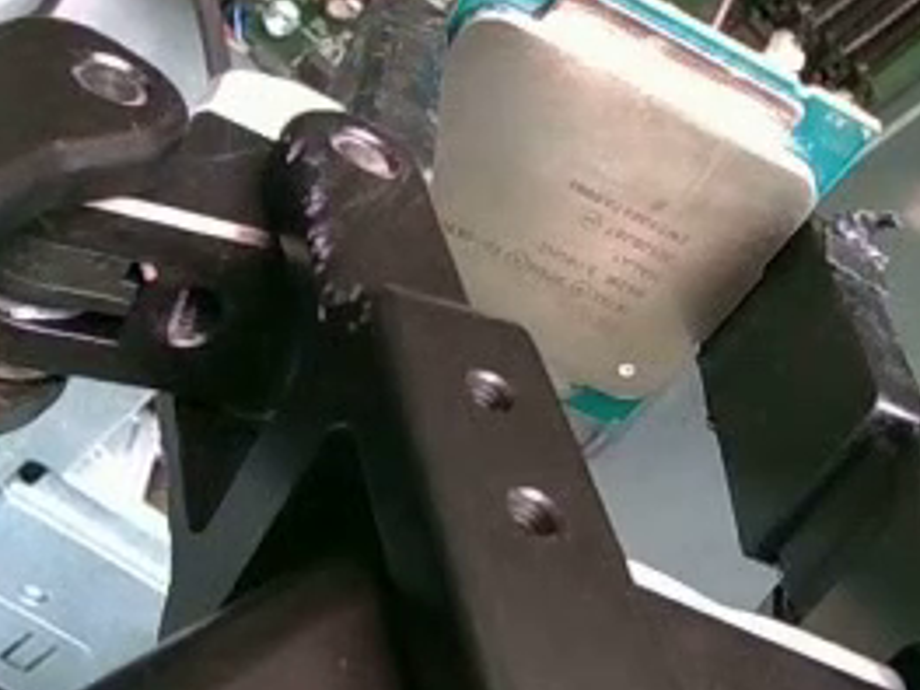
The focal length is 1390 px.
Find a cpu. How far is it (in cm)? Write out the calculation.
Position in the image: (620, 173)
Opposite edges: (449, 25), (751, 286)
Size in pixels = √((751 − 449)² + (286 − 25)²) = 399 px
Physical size ≈ 4.3 cm
Distance from the camera = focal length × physical size ÷ size in pixels = 1390 × 4.3 ÷ 399 = 15.0 cm
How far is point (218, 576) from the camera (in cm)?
10.3
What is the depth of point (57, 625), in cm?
30.5
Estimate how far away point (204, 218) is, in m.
0.11
